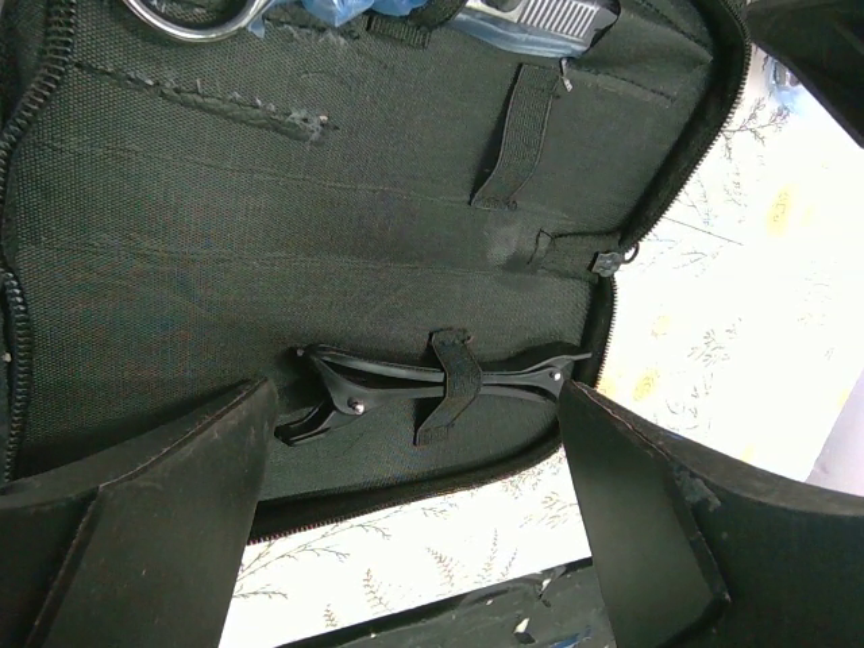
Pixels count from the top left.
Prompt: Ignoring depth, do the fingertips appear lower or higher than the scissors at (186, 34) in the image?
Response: lower

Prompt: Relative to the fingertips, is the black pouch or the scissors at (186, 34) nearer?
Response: the black pouch

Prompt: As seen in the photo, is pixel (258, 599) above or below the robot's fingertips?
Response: below

